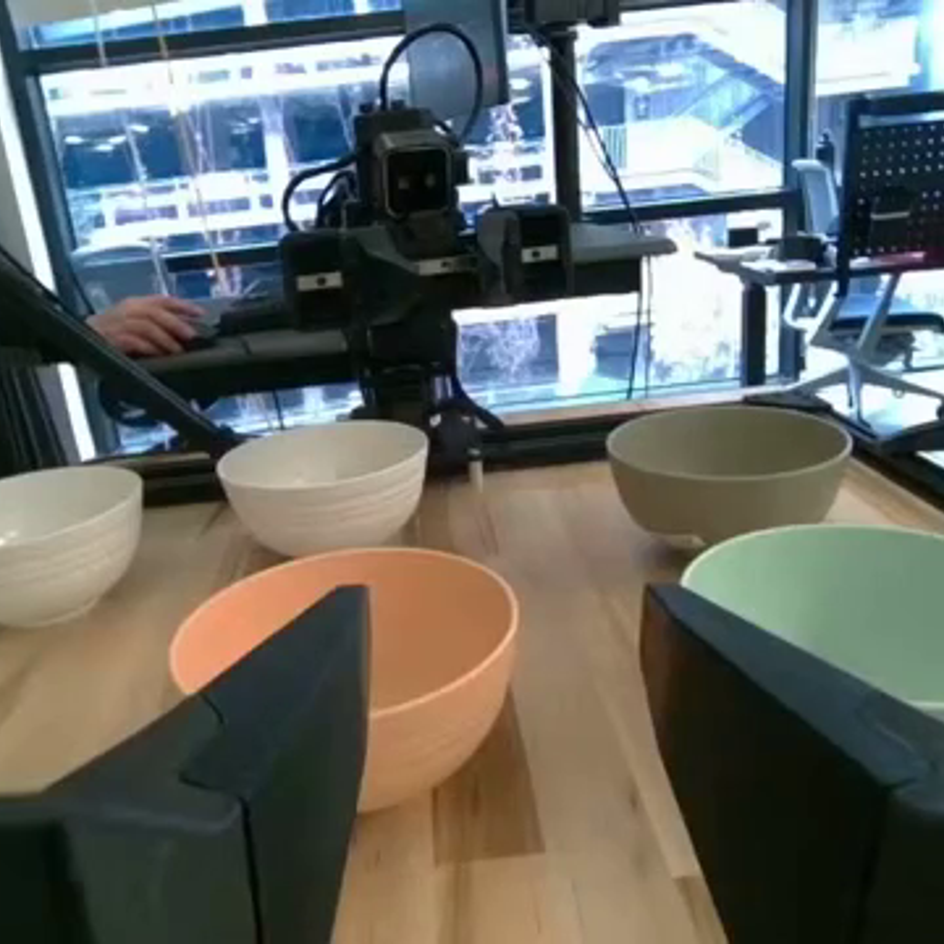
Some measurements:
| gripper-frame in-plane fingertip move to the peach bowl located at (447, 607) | 0.5cm left; 15.1cm down |
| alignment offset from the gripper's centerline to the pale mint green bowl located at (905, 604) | 20.6cm right; 13.9cm down |
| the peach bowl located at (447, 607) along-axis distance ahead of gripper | 27.1cm |
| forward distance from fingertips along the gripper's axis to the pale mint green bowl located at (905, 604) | 25.1cm |
